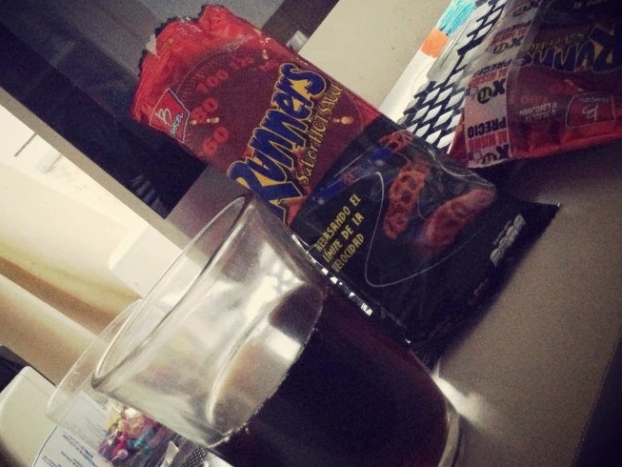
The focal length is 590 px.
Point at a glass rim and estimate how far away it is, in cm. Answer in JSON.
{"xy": [135, 353], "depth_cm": 20.1}
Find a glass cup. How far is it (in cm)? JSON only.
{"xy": [114, 416], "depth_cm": 33.9}
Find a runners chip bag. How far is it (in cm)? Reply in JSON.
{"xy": [337, 174], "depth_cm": 25.2}
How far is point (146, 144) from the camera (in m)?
0.299
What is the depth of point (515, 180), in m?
0.268
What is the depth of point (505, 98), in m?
0.244
